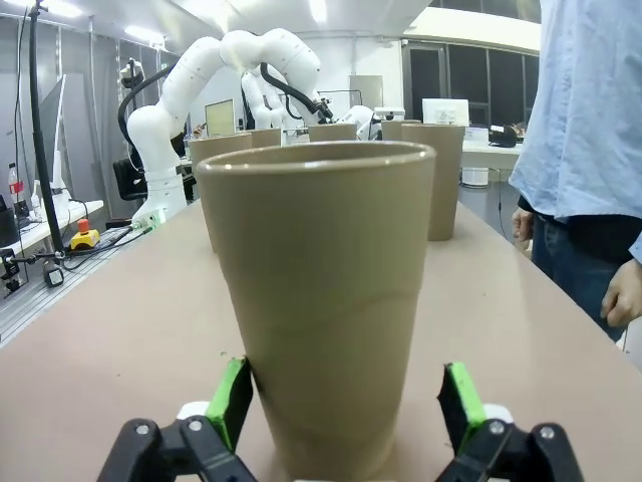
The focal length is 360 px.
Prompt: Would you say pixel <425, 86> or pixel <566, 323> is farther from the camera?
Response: pixel <425, 86>

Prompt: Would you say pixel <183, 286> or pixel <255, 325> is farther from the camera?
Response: pixel <183, 286>

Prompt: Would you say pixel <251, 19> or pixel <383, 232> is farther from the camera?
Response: pixel <251, 19>

